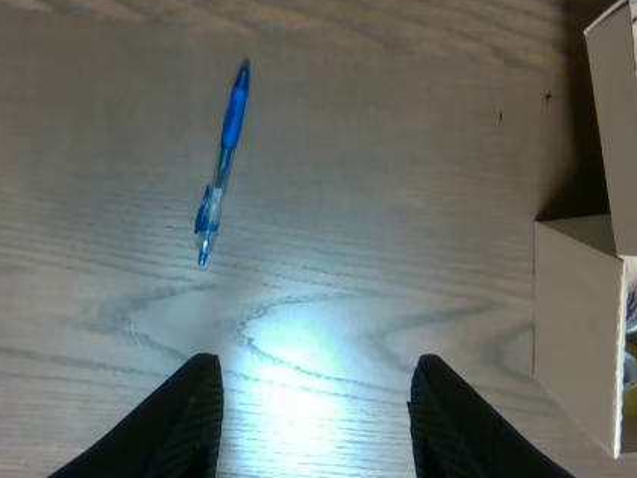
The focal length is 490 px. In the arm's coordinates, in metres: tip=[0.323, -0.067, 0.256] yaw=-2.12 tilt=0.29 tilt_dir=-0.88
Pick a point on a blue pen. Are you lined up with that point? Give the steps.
Blue pen: pixel (210, 211)
Spot straight below the gripper: (275, 185)
Error right in the image ≈ -0.046 m
Error up in the image ≈ -0.018 m
Image right, in the arm's axes = (cos(yaw), sin(yaw)) = (cos(-2.12), sin(-2.12)) = (-0.522, -0.853)
Image up, in the arm's axes = (-sin(yaw), cos(yaw)) = (0.853, -0.522)
Move = error right × image right + error up × image up = -0.046 × (-0.522, -0.853) + (-0.018) × (0.853, -0.522) = (0.009, 0.049) m
New position = tip + move = (0.323, -0.067) + (0.009, 0.049) = (0.332, -0.018) m
Length of the move = √(0.009² + 0.049²) = 0.050 m
Lined up (within 0.02 m)? 0.050 ≥ 0.02, so no
